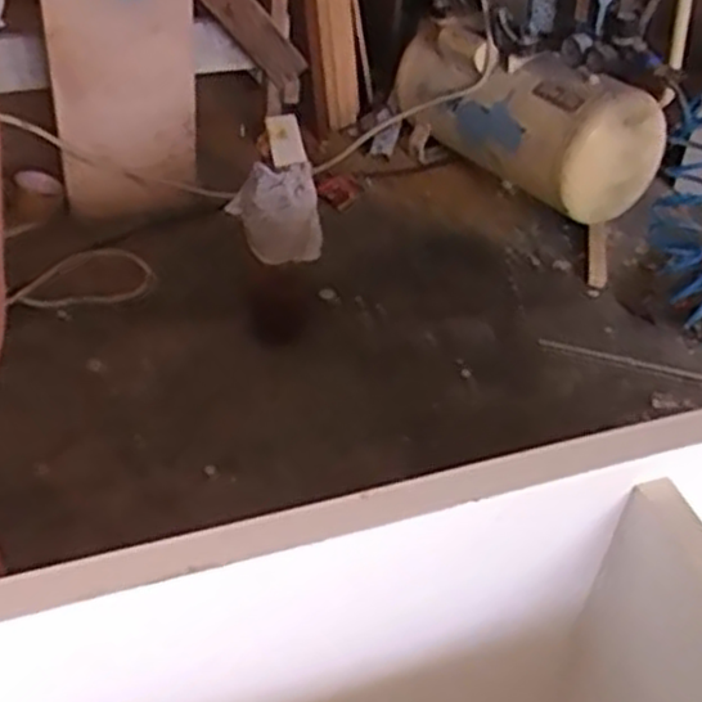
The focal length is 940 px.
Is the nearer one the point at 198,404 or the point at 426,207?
the point at 198,404

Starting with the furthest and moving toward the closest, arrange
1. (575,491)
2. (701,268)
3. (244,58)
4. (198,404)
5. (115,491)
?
(244,58) → (701,268) → (198,404) → (115,491) → (575,491)

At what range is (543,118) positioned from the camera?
5.051 ft

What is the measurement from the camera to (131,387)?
4.276ft

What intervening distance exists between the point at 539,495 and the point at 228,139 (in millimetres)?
1430

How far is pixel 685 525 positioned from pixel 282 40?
4.310 feet

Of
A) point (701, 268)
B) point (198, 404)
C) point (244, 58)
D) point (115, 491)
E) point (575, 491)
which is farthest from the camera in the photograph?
point (244, 58)

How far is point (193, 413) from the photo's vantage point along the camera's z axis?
1.286 m

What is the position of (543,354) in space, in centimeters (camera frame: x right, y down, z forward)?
(29.1, 0.4, 142.9)

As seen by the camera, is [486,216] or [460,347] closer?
[460,347]

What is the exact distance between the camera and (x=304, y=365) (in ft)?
4.510

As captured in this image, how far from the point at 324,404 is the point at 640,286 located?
0.600 meters

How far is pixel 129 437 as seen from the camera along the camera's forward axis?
122.0 cm

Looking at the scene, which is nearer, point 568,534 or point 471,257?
point 568,534

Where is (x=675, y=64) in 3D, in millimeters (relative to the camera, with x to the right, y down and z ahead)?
(519, -457, 1471)

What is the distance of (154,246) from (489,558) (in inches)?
42.97

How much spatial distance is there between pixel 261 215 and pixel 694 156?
0.751 metres

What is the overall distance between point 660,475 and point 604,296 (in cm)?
108.7

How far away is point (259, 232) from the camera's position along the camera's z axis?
1257 millimetres

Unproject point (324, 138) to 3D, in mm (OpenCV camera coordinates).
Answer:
(-53, -424, 1852)

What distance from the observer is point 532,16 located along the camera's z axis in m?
1.511

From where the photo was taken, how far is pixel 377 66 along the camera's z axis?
6.415 ft

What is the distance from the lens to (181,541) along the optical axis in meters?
0.450
